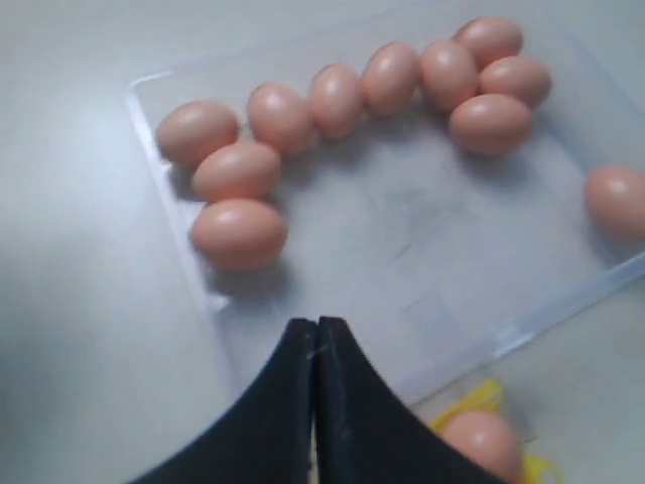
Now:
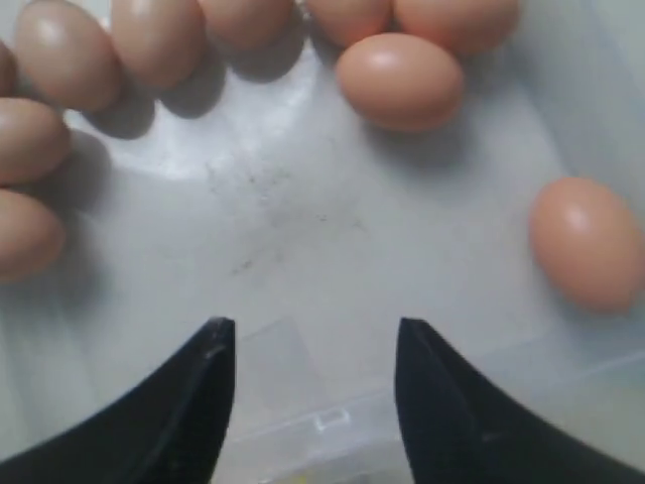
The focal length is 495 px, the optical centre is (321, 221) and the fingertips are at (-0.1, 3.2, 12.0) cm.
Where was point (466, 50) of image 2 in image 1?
[528, 102]
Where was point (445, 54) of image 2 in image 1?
[520, 102]
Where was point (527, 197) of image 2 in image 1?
[570, 192]
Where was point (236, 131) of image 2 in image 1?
[379, 169]
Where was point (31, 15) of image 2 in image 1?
[261, 93]
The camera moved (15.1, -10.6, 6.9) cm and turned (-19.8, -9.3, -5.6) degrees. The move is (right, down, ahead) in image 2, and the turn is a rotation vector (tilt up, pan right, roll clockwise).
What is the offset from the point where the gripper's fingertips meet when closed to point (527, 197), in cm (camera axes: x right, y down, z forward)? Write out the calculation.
Match in image 1: (570, 192)
Lens distortion: small
With the camera's turn undone = (570, 192) rotated by (19.8, 9.3, 5.6) degrees = (719, 31)
Parallax in x = 719 - 527 = 192 px
Pixels from centre = 719 - 321 = 398 px
Depth = (focal length * move right - pixels from centre * move ahead) / parallax = (495 * 15.1 - 398 * 6.9) / 192 = (7474.5 - 2746.2) / 192 = 4728.3 / 192 = 24.6 cm
Right of the camera = (x - centre x) * depth / focal length = (527 - 321) * 24.6 / 495 = 10.2 cm
Down from the camera = (y - centre y) * depth / focal length = (197 - 221) * 24.6 / 495 = -1.2 cm
From the fingertips = (right, down, depth) - fingertips = (10.2, -1.2, 24.6) - (-0.1, 3.2, 12.0) = (10.3, -4.4, 12.6) cm
If I closed now, would that point be between the fingertips? no
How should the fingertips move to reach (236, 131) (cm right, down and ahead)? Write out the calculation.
Match in image 1: (379, 169)
Lens distortion: small
With the camera's turn undone = (379, 169) rotated by (19.8, 9.3, 5.6) degrees = (489, -12)
Parallax in x = 489 - 236 = 253 px
Pixels from centre = 489 - 321 = 168 px
Depth = (focal length * move right - pixels from centre * move ahead) / parallax = (495 * 15.1 - 168 * 6.9) / 253 = (7474.5 - 1159.2) / 253 = 6315.3 / 253 = 25.0 cm
Right of the camera = (x - centre x) * depth / focal length = (236 - 321) * 25.0 / 495 = -4.3 cm
Down from the camera = (y - centre y) * depth / focal length = (131 - 221) * 25.0 / 495 = -4.5 cm
From the fingertips = (right, down, depth) - fingertips = (-4.3, -4.5, 25.0) - (-0.1, 3.2, 12.0) = (-4.2, -7.7, 13.0) cm
If I closed now, would that point be between the fingertips? no
